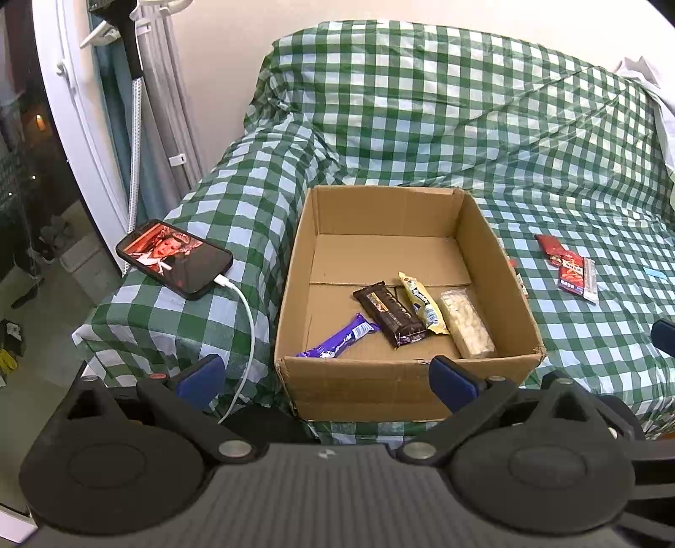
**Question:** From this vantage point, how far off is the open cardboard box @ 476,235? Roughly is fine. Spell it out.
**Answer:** forty-six centimetres

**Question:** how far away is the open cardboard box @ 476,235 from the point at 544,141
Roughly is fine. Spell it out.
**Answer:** forty-eight centimetres

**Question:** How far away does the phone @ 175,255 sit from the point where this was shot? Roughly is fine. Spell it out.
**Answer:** thirty-three centimetres

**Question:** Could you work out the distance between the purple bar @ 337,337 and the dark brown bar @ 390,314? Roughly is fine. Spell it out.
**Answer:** eight centimetres

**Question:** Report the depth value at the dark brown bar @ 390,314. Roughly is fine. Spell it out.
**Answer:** forty-two centimetres

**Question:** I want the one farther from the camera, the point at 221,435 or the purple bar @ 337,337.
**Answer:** the purple bar @ 337,337

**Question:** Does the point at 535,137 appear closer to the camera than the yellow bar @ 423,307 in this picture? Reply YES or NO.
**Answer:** NO

